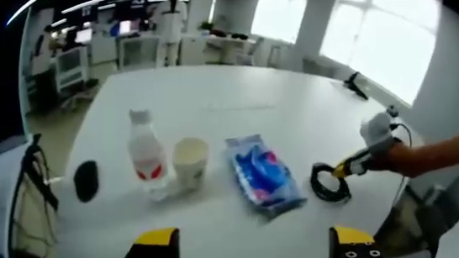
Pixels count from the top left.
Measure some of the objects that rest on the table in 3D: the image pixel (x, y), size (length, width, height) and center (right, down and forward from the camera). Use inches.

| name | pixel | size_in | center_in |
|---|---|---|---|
| clear plastic bottle | [148, 156] | [2.1, 1.0, 6.6] | [-4.9, 2.1, 10.0] |
| paper cup | [190, 155] | [2.6, 2.3, 3.2] | [-2.9, 2.8, 12.7] |
| blue plastic packet | [265, 181] | [8.3, 4.2, 1.8] | [2.6, 3.3, 14.4] |

